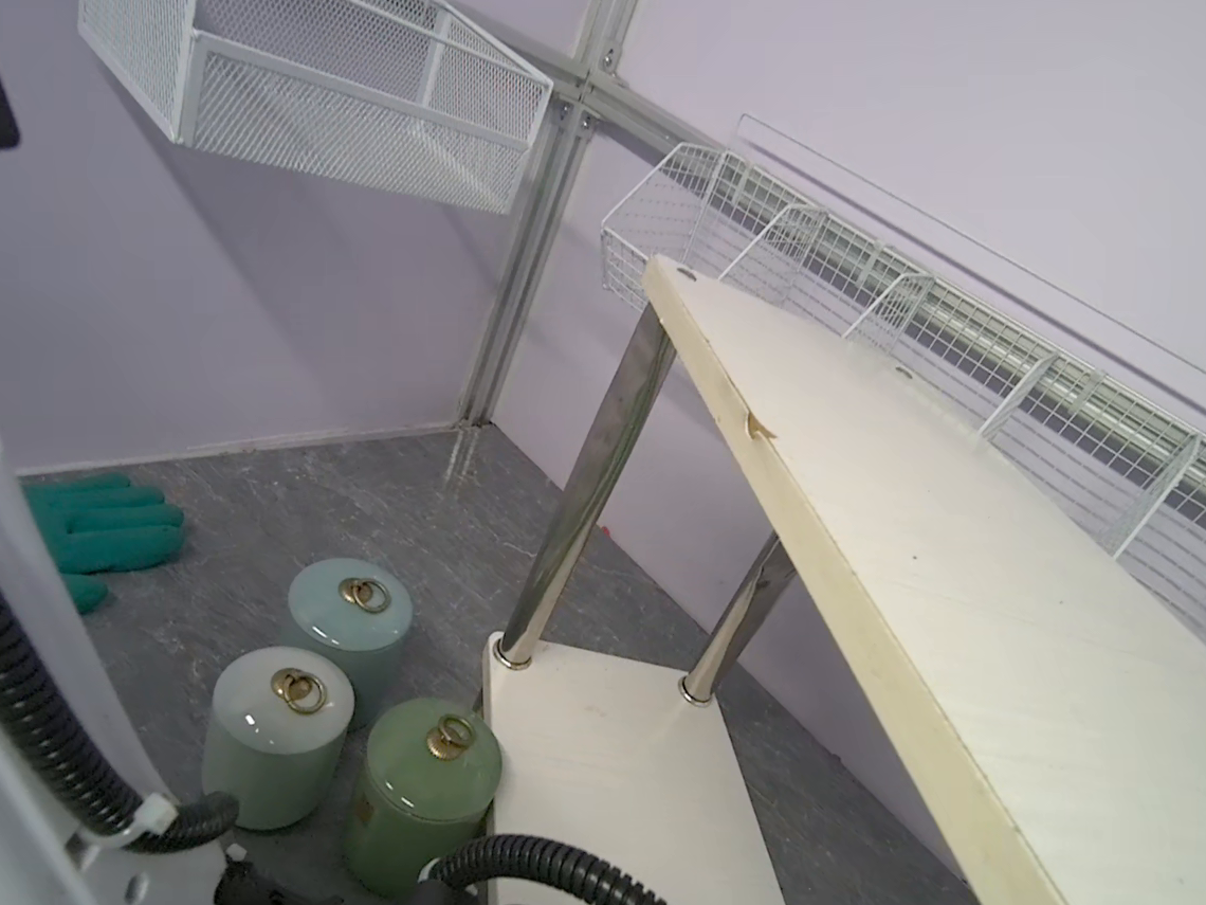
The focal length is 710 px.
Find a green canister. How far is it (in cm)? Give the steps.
Pixel: (437, 758)
Endpoints: (359, 782), (482, 816)
Size in pixels = √((482 - 359)² + (816 - 782)²) = 128 px
True size ≈ 7.1 cm
Distance = focal length × true size / size in pixels = 710 × 7.1 / 128 = 39.4 cm
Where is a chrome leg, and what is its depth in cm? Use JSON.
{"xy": [647, 357], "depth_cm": 41.0}
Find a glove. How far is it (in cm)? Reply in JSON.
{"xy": [112, 525], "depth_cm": 52.1}
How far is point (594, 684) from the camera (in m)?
0.554
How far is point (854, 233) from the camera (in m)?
0.616
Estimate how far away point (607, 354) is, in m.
0.808
